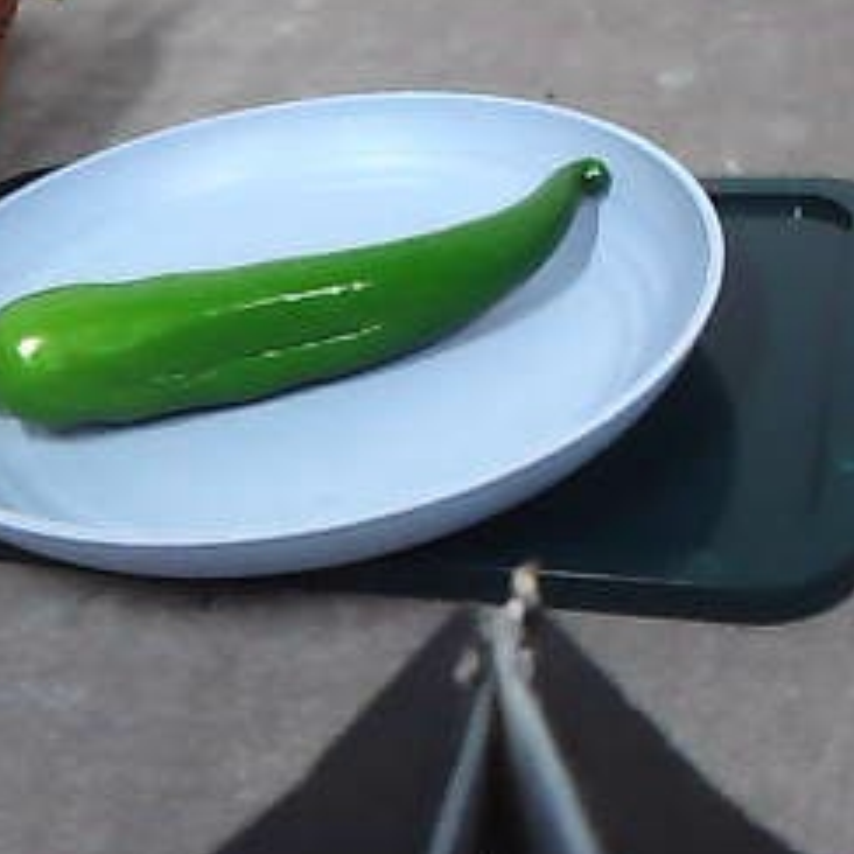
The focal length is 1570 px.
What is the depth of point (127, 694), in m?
0.305
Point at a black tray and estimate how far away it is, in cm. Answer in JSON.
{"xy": [736, 505], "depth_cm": 32.0}
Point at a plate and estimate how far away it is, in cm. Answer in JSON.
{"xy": [379, 460], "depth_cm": 34.2}
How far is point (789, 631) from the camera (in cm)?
29.8
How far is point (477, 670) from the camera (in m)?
0.114
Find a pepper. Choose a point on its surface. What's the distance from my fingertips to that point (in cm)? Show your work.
Where the fingertips would meet: at (509, 720), depth ≈ 12.3 cm
Pepper: at (169, 344), depth ≈ 34.8 cm
Forward = object depth - fingertip depth = 34.8 - 12.3 = 22.5 cm
Right of the fingertips ≈ -7.3 cm
Down from the fingertips ≈ -2.9 cm
Total distance = √(forward² + right² + down²) = √(22.5² + (-7.3)² + (-2.9)²) = 23.8 cm
